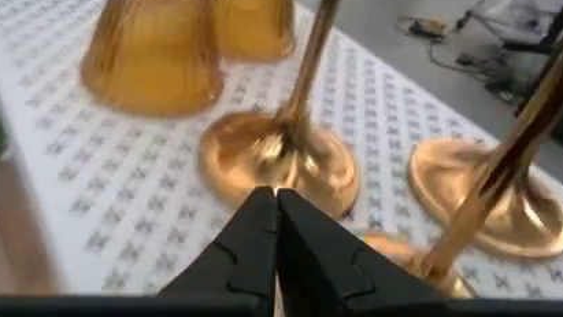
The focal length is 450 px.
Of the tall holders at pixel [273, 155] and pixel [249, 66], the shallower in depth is the tall holders at pixel [273, 155].
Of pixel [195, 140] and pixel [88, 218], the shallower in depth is pixel [88, 218].
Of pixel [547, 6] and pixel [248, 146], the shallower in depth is pixel [248, 146].
